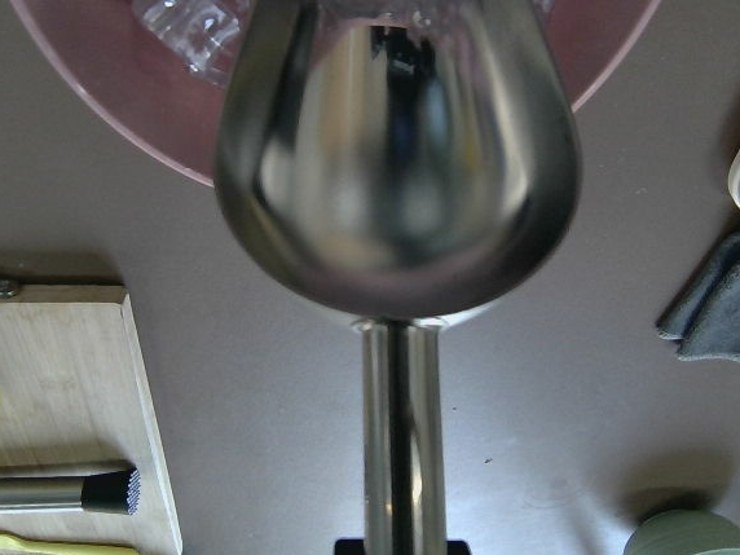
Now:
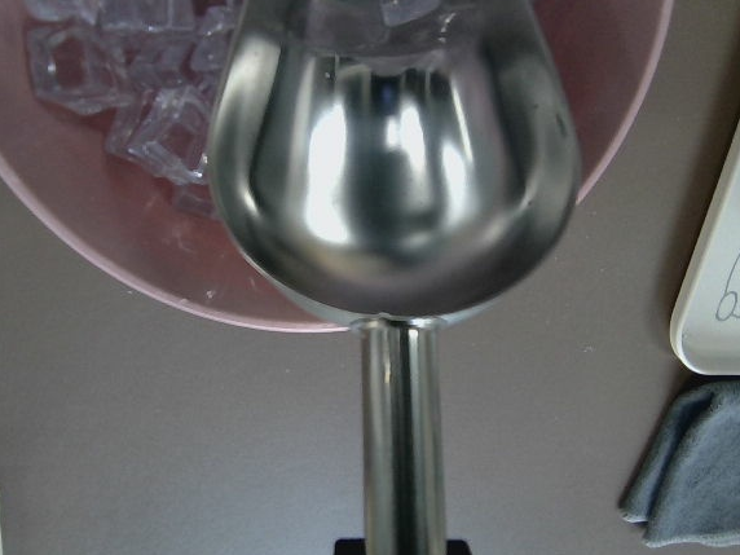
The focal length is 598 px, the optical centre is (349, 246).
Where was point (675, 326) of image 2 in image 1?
[734, 173]
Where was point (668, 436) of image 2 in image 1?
[713, 270]
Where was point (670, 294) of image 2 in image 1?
[736, 138]
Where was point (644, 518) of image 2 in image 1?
[680, 336]
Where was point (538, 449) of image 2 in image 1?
[582, 276]
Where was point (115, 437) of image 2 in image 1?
[213, 256]
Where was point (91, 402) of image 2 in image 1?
[191, 229]
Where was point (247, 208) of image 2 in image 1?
moved
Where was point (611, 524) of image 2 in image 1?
[647, 339]
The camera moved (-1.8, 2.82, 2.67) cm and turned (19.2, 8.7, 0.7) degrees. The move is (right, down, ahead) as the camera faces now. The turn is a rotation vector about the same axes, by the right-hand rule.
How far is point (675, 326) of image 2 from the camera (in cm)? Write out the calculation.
Same point in image 1: (734, 173)
Lens distortion: small
Without the rotation = (734, 173) rotated by (-19.2, -8.7, -0.7) degrees = (620, 370)
Parallax in x = 620 − 675 = -55 px
Pixels from centre = 620 − 349 = 271 px
Depth = (focal length × move right − pixels from centre × move ahead) ÷ parallax = (598 × (-1.8) − 271 × 2.67) ÷ (-55) = (-1076.4 − 723.57) ÷ (-55) = -1799.97 ÷ (-55) = 32.7 cm
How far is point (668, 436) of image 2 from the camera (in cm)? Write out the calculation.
Same point in image 1: (713, 270)
Lens distortion: small
Without the rotation = (713, 270) rotated by (-19.2, -8.7, -0.7) degrees = (619, 467)
Parallax in x = 619 − 668 = -49 px
Pixels from centre = 619 − 349 = 270 px
Depth = (focal length × move right − pixels from centre × move ahead) ÷ parallax = (598 × (-1.8) − 270 × 2.67) ÷ (-49) = (-1076.4 − 720.9) ÷ (-49) = -1797.3 ÷ (-49) = 36.7 cm
